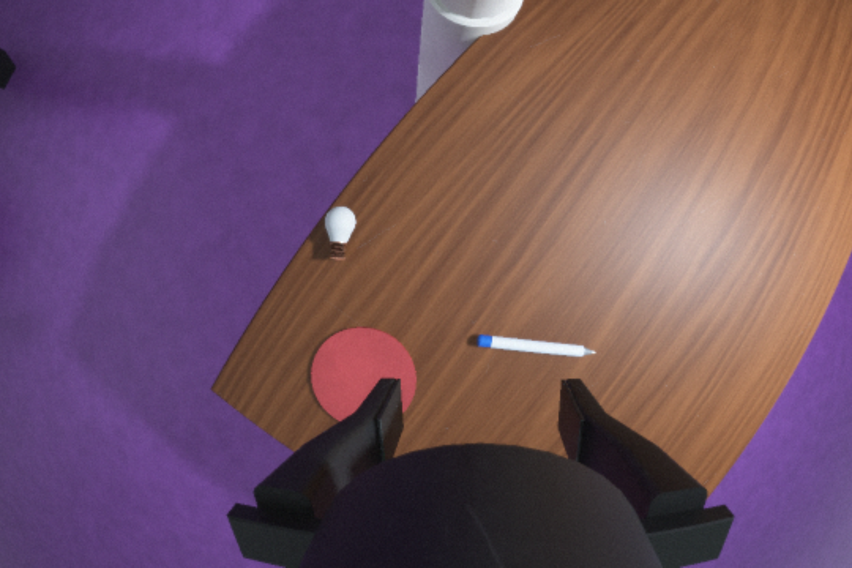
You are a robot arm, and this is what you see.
Input: How far is the coaster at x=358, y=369 laterally from where the fingertips are in cm? Reply in plain English.
Output: The left/right gap between the gripper fingers and the coaster measures 11 centimetres left.
Input: How far is the pen laterally from where the fingertips are in cm? Reply in plain English.
Output: The left/right gap between the gripper fingers and the pen measures 4 centimetres right.
Input: How far is the bulb laterally from where the fingertips are in cm? Reply in plain English.
Output: The left/right gap between the gripper fingers and the bulb measures 11 centimetres left.
Input: How far is the spot at x=740, y=168 laterally from where the fingertips are in cm? Reply in plain English.
Output: The left/right gap between the gripper fingers and the spot at x=740, y=168 measures 29 centimetres right.
Input: How far is the spot at x=433, y=409 laterally from where the fingertips are in cm? Reply in plain English.
Output: The left/right gap between the gripper fingers and the spot at x=433, y=409 measures 4 centimetres left.
Input: How far is the spot at x=417, y=278 laterally from where the fingertips are in cm? Reply in plain English.
Output: The left/right gap between the gripper fingers and the spot at x=417, y=278 measures 5 centimetres left.
Input: I need the approach-axis distance from the fingertips to the coaster. (in cm) Reply in plain English.
Output: In the gripper's forward direction, the gap from the tips to the coaster measures 19 centimetres.
